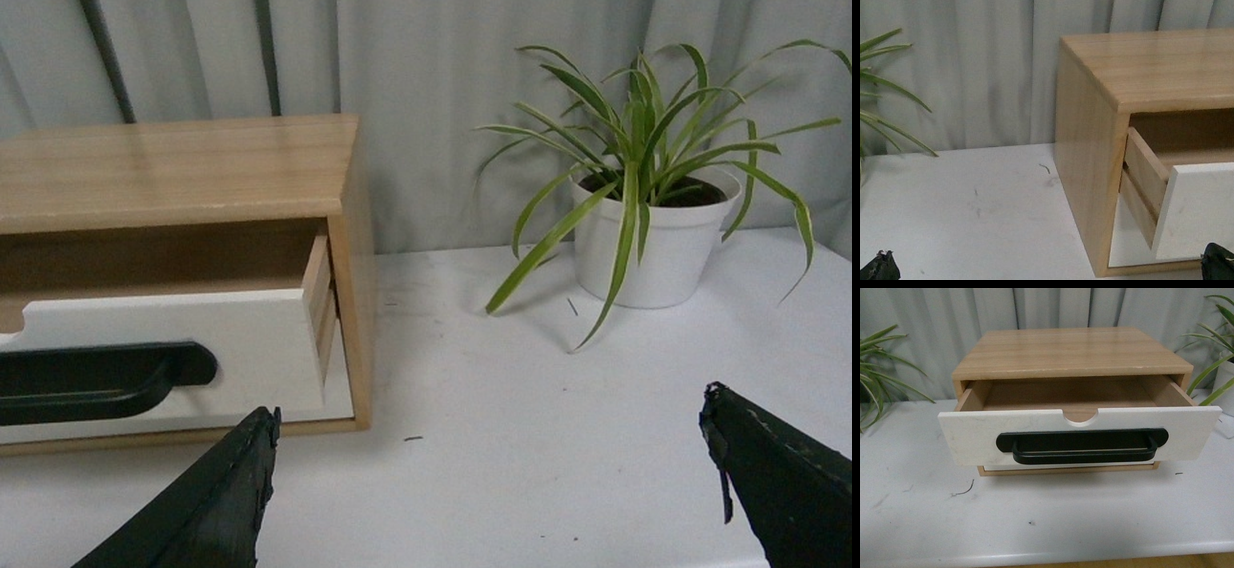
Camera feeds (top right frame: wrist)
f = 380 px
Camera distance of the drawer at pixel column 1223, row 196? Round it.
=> 26 centimeters.
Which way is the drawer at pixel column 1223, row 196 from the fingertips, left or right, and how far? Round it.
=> 14 centimeters right.
